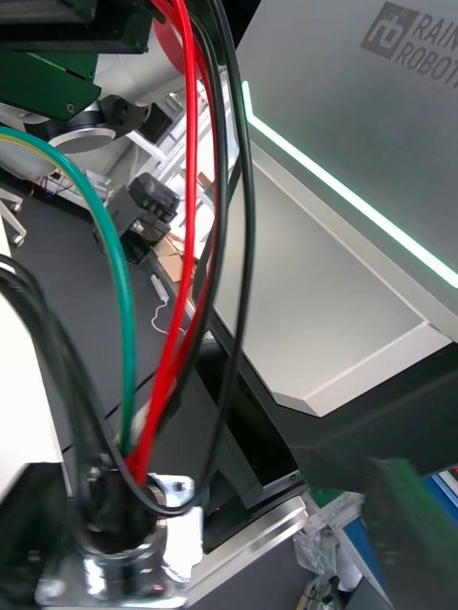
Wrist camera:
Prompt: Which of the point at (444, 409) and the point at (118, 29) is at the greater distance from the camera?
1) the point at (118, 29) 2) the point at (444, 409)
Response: 2) the point at (444, 409)

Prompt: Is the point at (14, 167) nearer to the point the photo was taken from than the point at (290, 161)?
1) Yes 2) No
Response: 2) No

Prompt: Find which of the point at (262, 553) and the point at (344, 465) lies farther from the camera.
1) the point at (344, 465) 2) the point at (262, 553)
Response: 2) the point at (262, 553)

